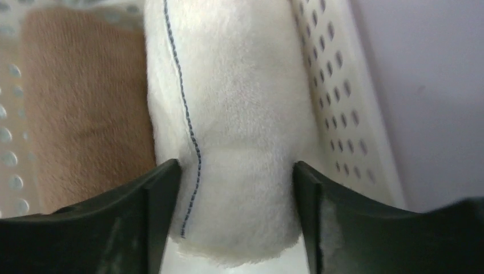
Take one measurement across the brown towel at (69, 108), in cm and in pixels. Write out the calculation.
Actual size ≈ 6.1 cm
Endpoints: (26, 112), (146, 101)
Size in pixels = √((146 − 26)² + (112 − 101)²) = 121 px
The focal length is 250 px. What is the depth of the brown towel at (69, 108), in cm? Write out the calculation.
Distance = focal length × actual size / size in pixels = 250 × 6.1 / 121 = 12.6 cm
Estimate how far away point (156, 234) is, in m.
0.109
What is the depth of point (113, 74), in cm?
13.2
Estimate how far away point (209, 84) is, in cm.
13.0
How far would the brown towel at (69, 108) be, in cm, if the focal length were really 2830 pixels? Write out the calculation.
Distance = focal length × actual size / size in pixels = 2830 × 6.1 / 121 = 142.7 cm
